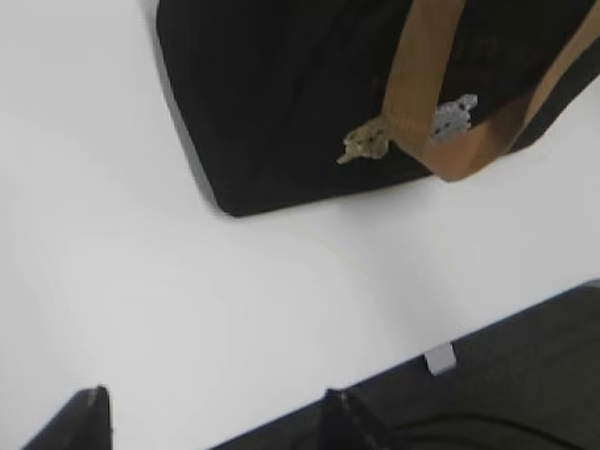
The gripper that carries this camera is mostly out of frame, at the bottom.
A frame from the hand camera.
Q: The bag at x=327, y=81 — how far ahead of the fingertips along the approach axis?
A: Something like 0.202 meters.
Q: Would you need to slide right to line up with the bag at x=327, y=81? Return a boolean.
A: true
